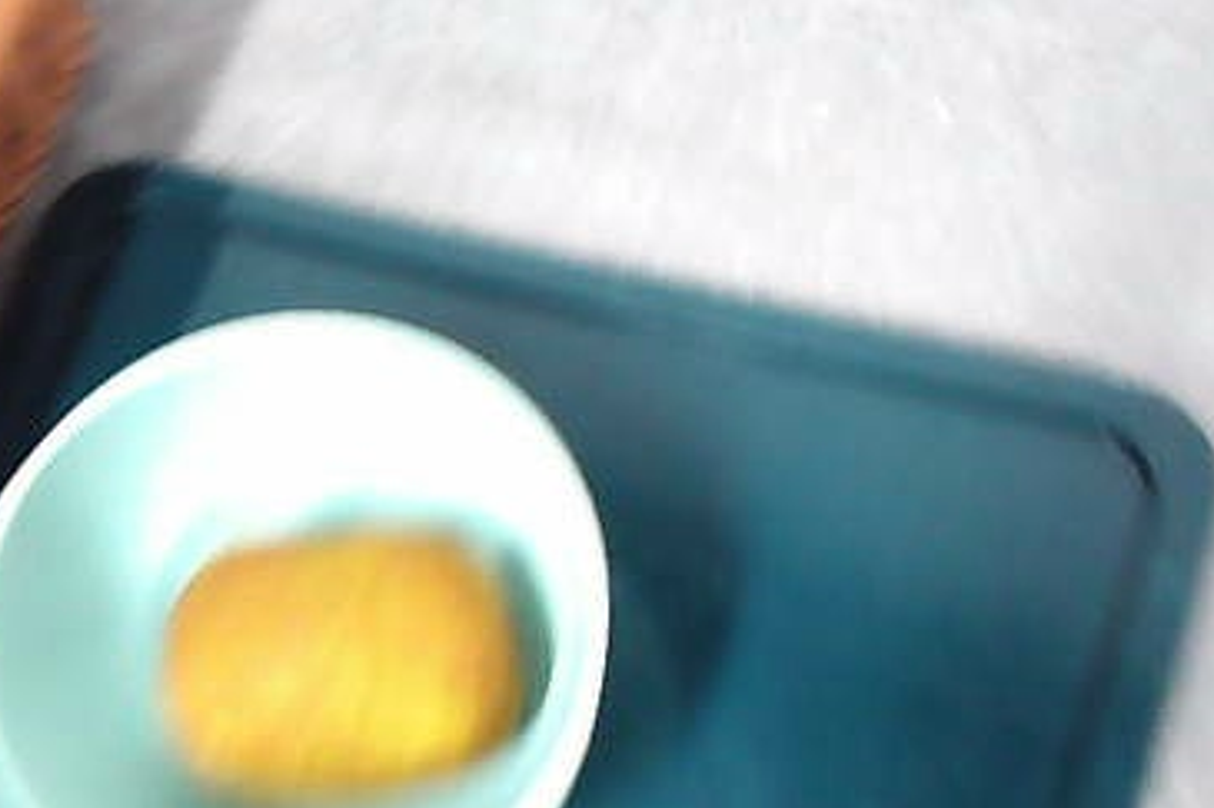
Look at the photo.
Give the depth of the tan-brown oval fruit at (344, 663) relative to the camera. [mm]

272

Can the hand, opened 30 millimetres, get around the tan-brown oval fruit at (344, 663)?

no

